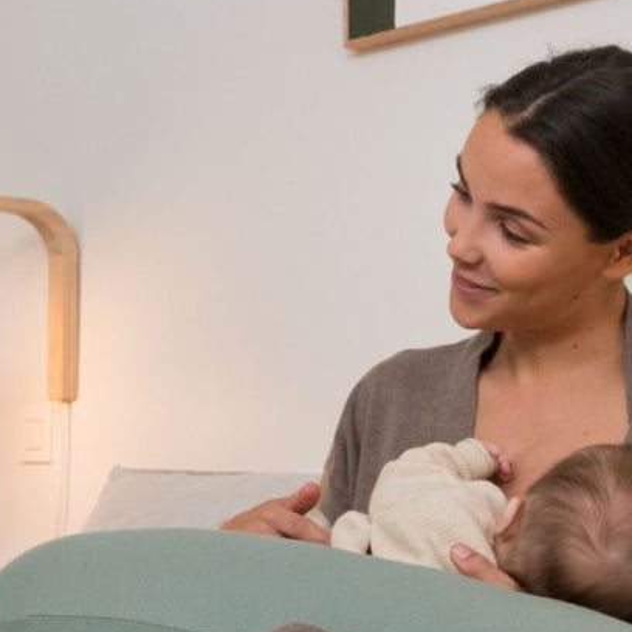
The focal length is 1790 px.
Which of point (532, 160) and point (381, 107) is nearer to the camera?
point (532, 160)

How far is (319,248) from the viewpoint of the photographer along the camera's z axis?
2739 mm

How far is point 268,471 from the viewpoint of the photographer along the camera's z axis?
108 inches

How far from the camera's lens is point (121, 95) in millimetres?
3137

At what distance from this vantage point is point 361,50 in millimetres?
2700

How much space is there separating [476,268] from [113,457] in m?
1.40

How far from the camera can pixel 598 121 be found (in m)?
1.78

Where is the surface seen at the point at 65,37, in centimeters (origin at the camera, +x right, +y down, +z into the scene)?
(-45, -50, 326)

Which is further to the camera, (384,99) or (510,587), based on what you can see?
(384,99)

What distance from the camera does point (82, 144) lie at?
10.5ft

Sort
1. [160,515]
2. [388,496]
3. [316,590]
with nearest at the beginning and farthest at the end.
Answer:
[316,590]
[388,496]
[160,515]

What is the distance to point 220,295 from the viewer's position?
9.55 feet

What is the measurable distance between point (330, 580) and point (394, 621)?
7 centimetres

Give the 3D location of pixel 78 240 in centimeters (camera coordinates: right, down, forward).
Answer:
(-43, -14, 322)

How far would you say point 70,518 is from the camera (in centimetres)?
321

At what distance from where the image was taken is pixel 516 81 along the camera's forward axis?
73.3 inches

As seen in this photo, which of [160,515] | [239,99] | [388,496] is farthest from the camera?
[239,99]

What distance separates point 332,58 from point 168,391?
629 mm

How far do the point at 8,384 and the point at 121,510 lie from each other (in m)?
0.86

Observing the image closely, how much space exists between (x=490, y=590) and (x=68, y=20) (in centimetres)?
212

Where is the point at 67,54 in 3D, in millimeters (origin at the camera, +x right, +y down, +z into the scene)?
(-450, -471, 3255)

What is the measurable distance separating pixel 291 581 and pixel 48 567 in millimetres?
249
